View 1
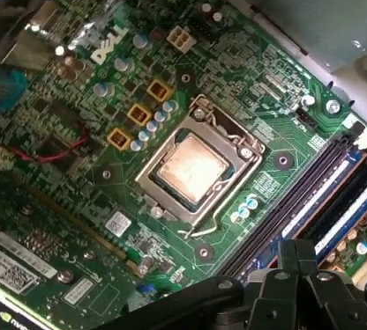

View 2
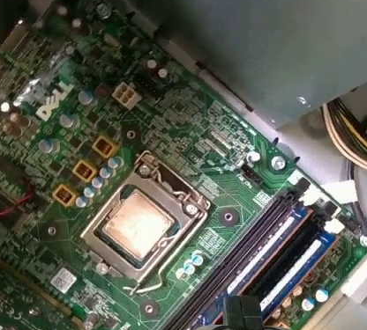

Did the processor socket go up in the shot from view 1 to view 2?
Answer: No.
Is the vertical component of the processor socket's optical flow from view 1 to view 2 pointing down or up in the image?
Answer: Down.
